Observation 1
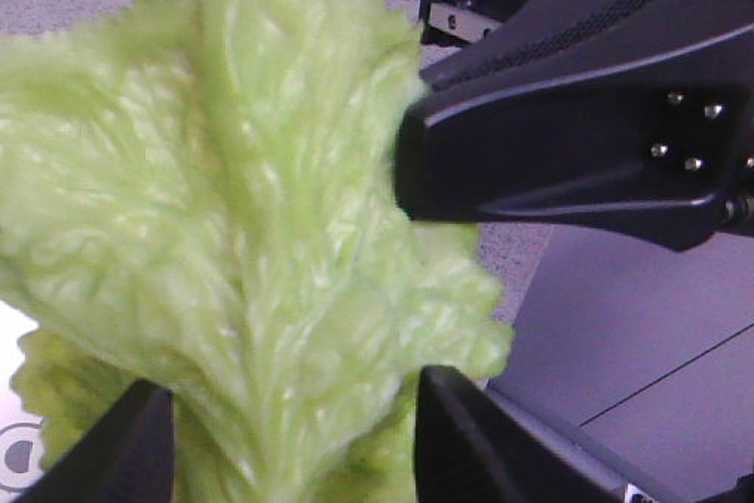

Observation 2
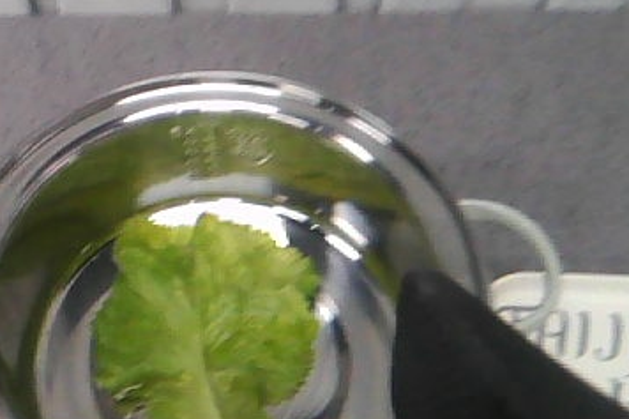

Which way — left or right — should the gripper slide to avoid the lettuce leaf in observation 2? left
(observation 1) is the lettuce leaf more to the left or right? left
